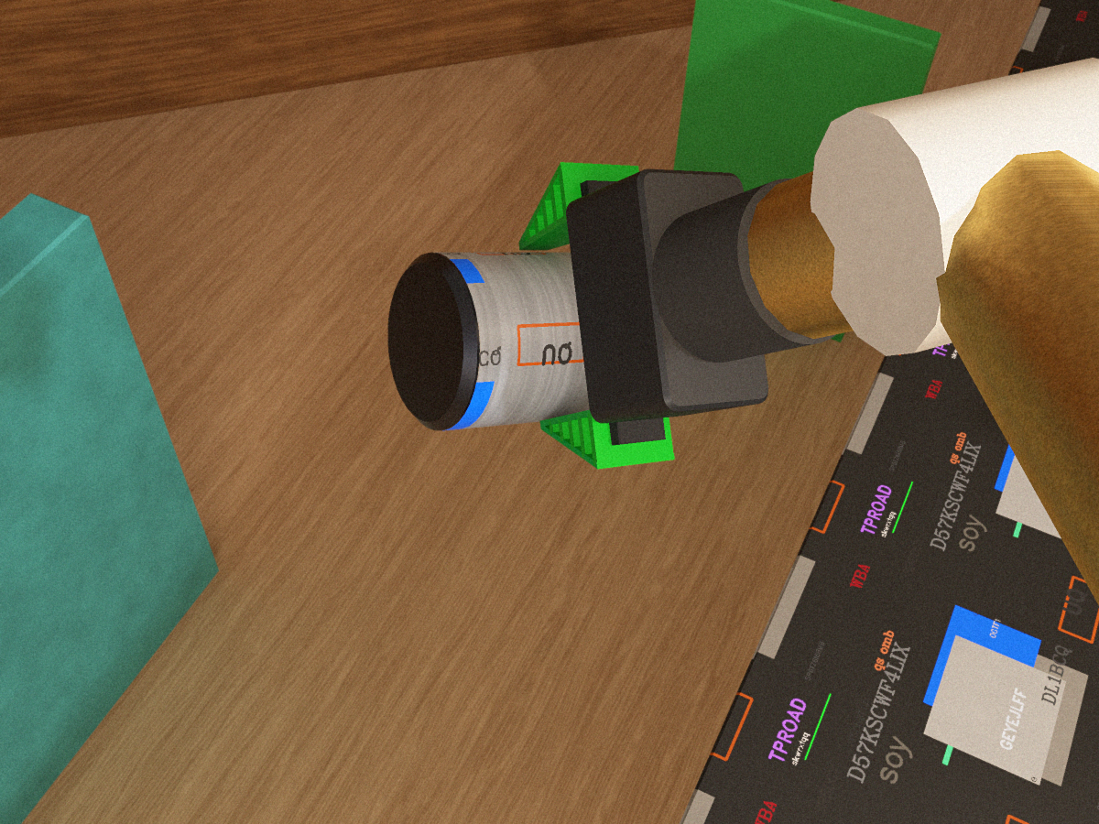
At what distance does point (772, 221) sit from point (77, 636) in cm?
139.8

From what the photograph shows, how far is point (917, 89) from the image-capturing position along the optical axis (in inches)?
68.22

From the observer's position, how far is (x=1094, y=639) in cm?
76.0

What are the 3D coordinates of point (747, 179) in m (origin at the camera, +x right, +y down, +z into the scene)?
(0.323, -0.378, 1.990)

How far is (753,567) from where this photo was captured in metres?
1.87

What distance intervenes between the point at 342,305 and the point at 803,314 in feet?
6.14

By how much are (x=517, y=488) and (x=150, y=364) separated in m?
0.68

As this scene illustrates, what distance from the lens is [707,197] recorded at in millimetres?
444

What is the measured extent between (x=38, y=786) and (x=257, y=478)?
0.56 metres

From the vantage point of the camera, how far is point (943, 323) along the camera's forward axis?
309 mm

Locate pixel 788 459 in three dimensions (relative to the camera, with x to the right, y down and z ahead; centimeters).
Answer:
(39.1, 7.7, 199.9)

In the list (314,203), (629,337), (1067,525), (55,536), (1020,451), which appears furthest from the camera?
(314,203)

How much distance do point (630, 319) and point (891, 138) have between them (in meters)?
0.14

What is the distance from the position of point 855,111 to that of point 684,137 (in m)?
1.71

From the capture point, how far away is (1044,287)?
26.4cm

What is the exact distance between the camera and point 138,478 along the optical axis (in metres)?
1.55

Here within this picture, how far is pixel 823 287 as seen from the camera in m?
0.36

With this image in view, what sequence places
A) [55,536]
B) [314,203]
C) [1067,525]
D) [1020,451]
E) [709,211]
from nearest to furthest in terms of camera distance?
[1067,525]
[1020,451]
[709,211]
[55,536]
[314,203]

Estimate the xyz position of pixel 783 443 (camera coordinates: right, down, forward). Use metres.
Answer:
(0.387, 0.052, 2.019)

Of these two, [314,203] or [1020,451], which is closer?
[1020,451]

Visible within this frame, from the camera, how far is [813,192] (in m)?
0.36

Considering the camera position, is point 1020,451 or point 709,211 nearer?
point 1020,451

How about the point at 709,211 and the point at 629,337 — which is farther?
the point at 629,337
